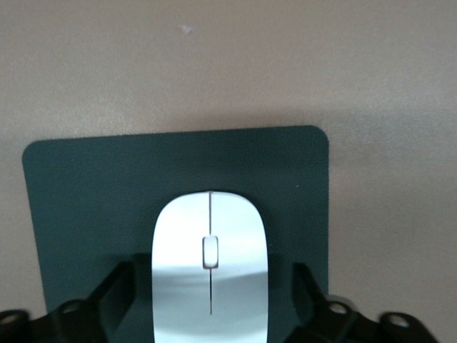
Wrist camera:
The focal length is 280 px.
The mouse at x=208, y=269 — depth? (in inches) Roughly is fine. Just the number.
Answer:
5
